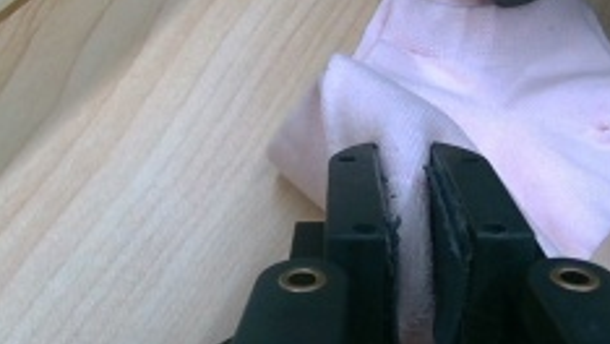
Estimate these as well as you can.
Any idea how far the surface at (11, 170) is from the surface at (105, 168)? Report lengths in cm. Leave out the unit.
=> 2.4
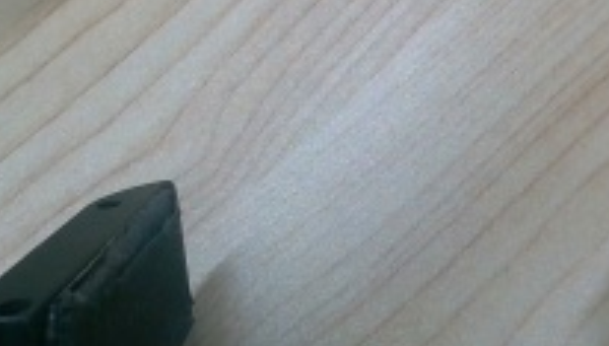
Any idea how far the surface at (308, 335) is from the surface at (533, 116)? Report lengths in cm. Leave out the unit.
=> 5.6
